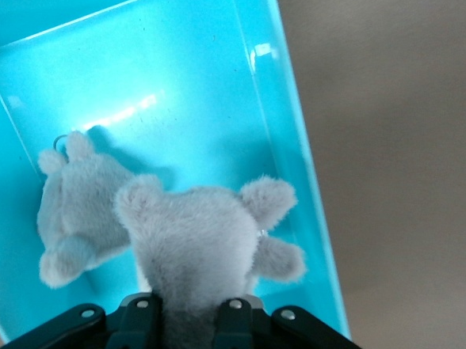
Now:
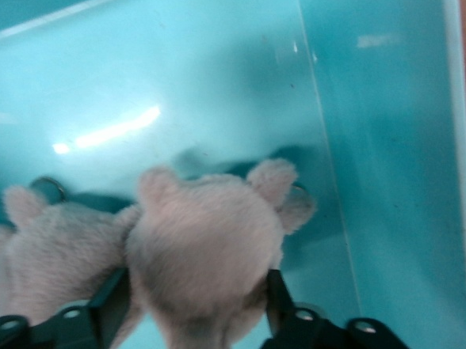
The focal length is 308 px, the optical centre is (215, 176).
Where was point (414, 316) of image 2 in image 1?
[311, 223]
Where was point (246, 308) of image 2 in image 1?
moved
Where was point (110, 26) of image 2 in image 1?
[108, 29]
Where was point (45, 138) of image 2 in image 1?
[63, 108]
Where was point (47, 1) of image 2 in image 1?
[66, 13]
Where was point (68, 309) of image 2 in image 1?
on the gripper
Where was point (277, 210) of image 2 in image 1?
moved
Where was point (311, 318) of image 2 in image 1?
on the gripper
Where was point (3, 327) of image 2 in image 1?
on the gripper
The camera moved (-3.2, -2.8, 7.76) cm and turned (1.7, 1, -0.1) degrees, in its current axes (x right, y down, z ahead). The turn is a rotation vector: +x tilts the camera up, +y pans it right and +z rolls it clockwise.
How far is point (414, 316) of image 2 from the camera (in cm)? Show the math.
Match in image 1: (311, 223)
Lens distortion: small
Without the rotation = (311, 223) rotated by (-1.7, -1, 0.1) degrees = (306, 232)
Shift in x = 306 − 414 = -108 px
Pixels from centre = 306 − 215 = 91 px
Depth = (focal length × move right − pixels from centre × move ahead) ÷ shift = (308 × (-3.2) − 91 × 7.76) ÷ (-108) = (-985.6 − 706.16) ÷ (-108) = -1691.76 ÷ (-108) = 15.7 cm
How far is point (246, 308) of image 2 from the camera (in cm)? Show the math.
Match in image 1: it moved, so can't triangulate
Depth ≈ 13.5 cm
